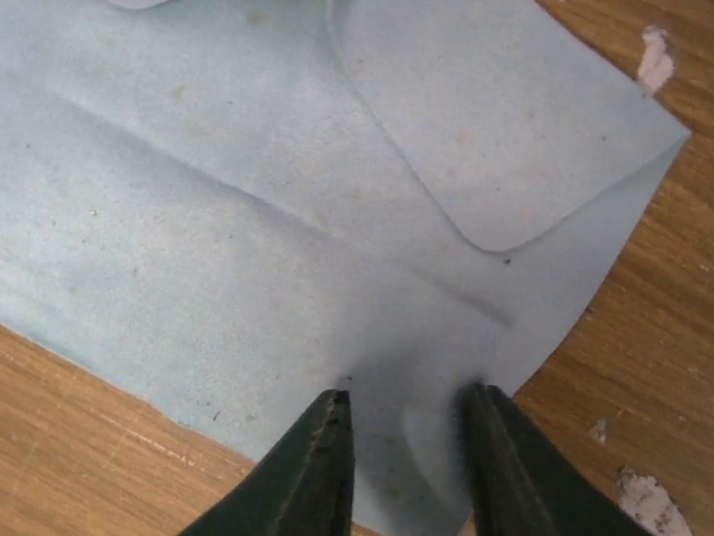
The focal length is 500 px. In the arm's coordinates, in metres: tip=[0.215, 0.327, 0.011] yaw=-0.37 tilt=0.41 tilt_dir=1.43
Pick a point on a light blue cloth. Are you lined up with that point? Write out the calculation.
Light blue cloth: pixel (339, 167)
Spot straight below the gripper: (412, 412)
Gap right in the image ≈ -0.013 m
Gap up in the image ≈ 0.048 m
Image right, in the arm's axes = (cos(yaw), sin(yaw)) = (cos(-0.37), sin(-0.37)) = (0.932, -0.362)
Image up, in the arm's axes = (-sin(yaw), cos(yaw)) = (0.362, 0.932)
Move = gap right · image right + gap up · image up = -0.013 · (0.932, -0.362) + 0.048 · (0.362, 0.932) = (0.005, 0.049) m
Target = tip + move = (0.215, 0.327) + (0.005, 0.049) = (0.220, 0.376) m
Distance to move = √(0.005² + 0.049²) = 0.049 m
Lined up (within 0.02 m)? 0.049 ≥ 0.02, so no
